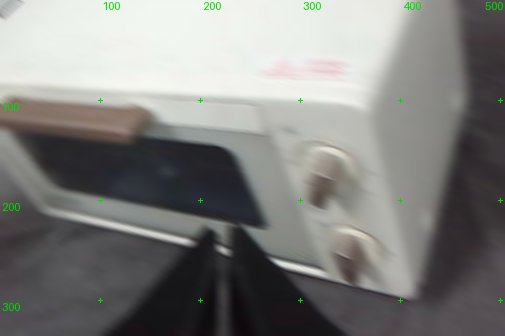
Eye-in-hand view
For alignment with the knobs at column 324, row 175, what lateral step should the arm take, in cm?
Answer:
right 5.6 cm
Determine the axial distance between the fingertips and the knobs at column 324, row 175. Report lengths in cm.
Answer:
17.7 cm
